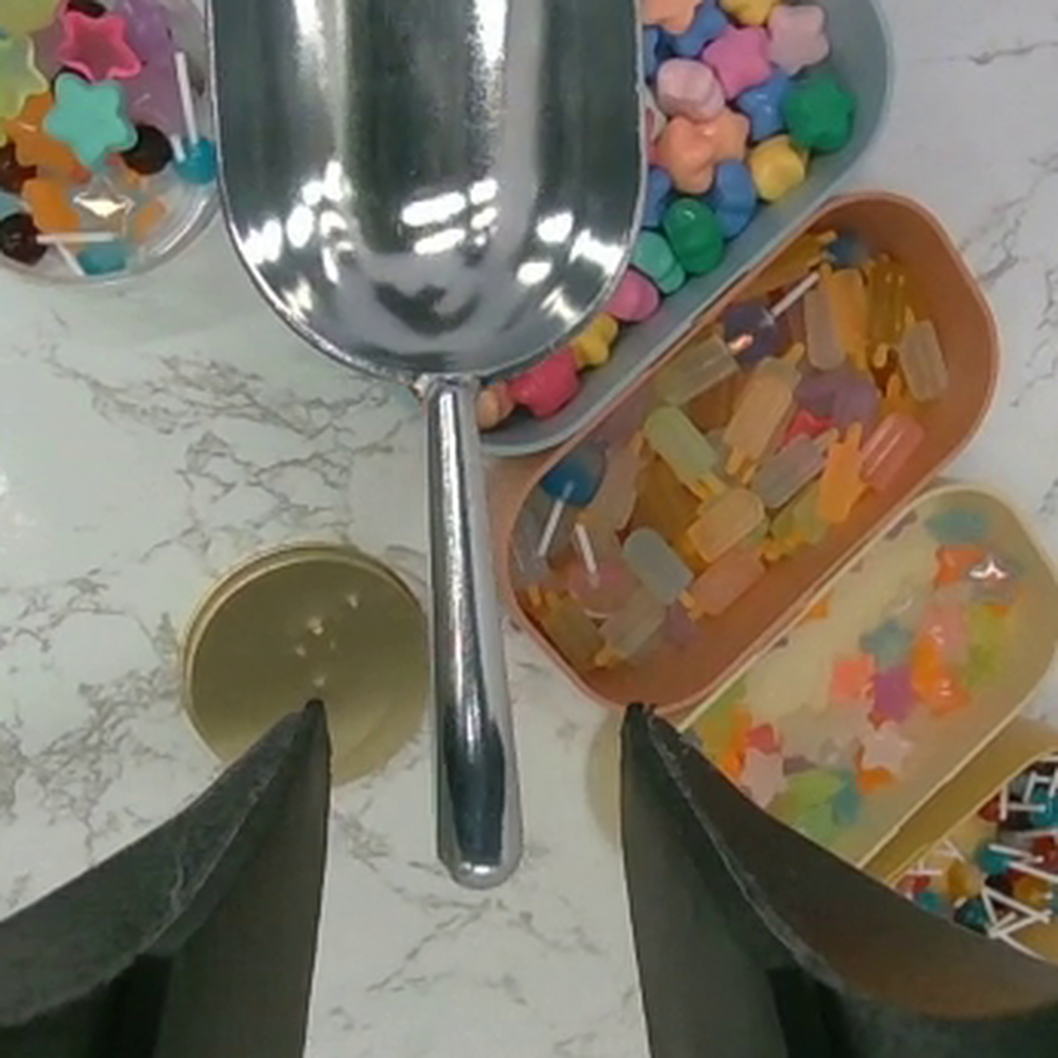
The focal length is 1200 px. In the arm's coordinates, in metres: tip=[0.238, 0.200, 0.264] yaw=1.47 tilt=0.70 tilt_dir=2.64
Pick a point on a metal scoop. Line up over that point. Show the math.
Metal scoop: at (423, 29)
Where the gripper would land: (468, 744)
Offset right in the image ≈ -0.003 m
Offset up in the image ≈ 0.085 m
Image right, in the arm's axes = (cos(yaw), sin(yaw)) = (cos(1.47), sin(1.47)) = (0.101, 0.995)
Image up, in the arm's axes = (-sin(yaw), cos(yaw)) = (-0.995, 0.101)
Move = offset right * image right + offset up * image up = -0.003 * (0.101, 0.995) + 0.085 * (-0.995, 0.101) = (-0.085, 0.006) m
Target = tip + move = (0.238, 0.200) + (-0.085, 0.006) = (0.153, 0.206) m
Distance to move = sqrt((-0.085)^2 + 0.006^2) = 0.085 m
Lined up before moving (within 0.02 m)? 0.085 >= 0.02, so no
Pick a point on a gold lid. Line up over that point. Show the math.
Gold lid: at (307, 625)
Where the gripper would land: (468, 744)
Offset right in the image ≈ 0.021 m (measured parallel to the ground, though from here the point appears left of the landing spot)
Offset up in the image ≈ -0.047 m (measured parallel to the ground, though from here the point appears above the landing spot)
Image right, in the arm's axes = (cos(yaw), sin(yaw)) = (cos(1.47), sin(1.47)) = (0.101, 0.995)
Image up, in the arm's axes = (-sin(yaw), cos(yaw)) = (-0.995, 0.101)
Move = offset right * image right + offset up * image up = 0.021 * (0.101, 0.995) + (-0.047) * (-0.995, 0.101) = (0.049, 0.016) m
Target = tip + move = (0.238, 0.200) + (0.049, 0.016) = (0.287, 0.216) m
Distance to move = sqrt(0.049^2 + 0.016^2) = 0.052 m
Lined up before moving (within 0.02 m)? 0.052 >= 0.02, so no
